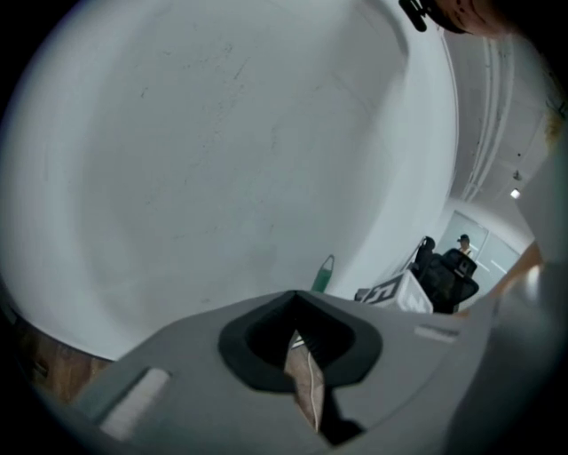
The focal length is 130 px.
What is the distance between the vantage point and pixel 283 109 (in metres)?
0.14

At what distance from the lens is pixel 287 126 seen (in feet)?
0.51

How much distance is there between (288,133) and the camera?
0.16 metres
